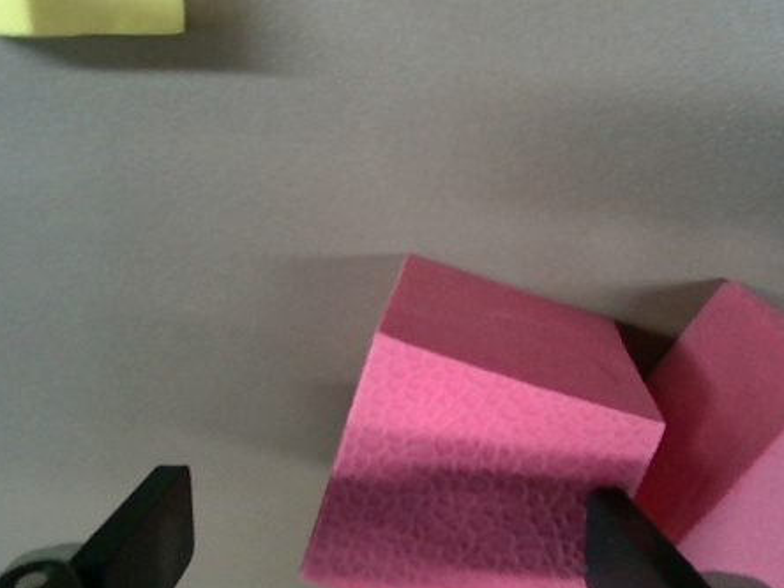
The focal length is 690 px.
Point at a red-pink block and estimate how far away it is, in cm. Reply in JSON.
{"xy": [504, 403], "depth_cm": 13.4}
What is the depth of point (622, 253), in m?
0.182
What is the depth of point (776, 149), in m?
0.170
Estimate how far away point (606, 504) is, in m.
0.133
